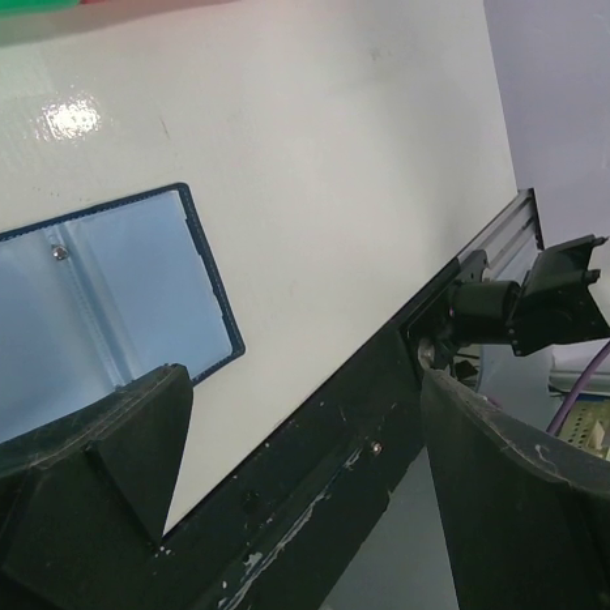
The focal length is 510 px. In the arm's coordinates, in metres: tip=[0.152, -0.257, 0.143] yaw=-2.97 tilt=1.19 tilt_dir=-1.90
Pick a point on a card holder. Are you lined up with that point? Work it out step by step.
Card holder: at (22, 325)
Where the gripper would land if lowered straight down: (95, 363)
Offset right in the picture ≈ -0.031 m
Offset up in the picture ≈ 0.015 m
Picture right, in the arm's axes = (cos(yaw), sin(yaw)) = (cos(-2.97), sin(-2.97)) = (-0.985, -0.171)
Picture up, in the arm's axes = (-sin(yaw), cos(yaw)) = (0.171, -0.985)
Move = offset right × picture right + offset up × picture up = -0.031 × (-0.985, -0.171) + 0.015 × (0.171, -0.985) = (0.033, -0.009) m
New position = tip + move = (0.152, -0.257) + (0.033, -0.009) = (0.185, -0.266) m
Length of the move = √(0.033² + (-0.009)²) = 0.034 m
Lined up (within 0.02 m)? 0.034 ≥ 0.02, so no
